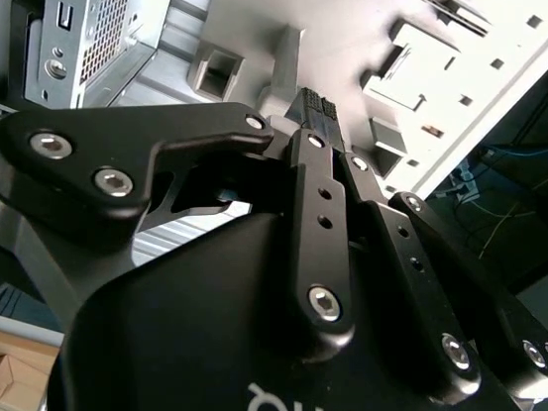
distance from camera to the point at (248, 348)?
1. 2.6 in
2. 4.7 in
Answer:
1.
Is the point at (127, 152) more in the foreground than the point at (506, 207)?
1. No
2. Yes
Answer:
2.
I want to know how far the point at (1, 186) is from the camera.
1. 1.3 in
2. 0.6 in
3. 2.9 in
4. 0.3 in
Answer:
3.
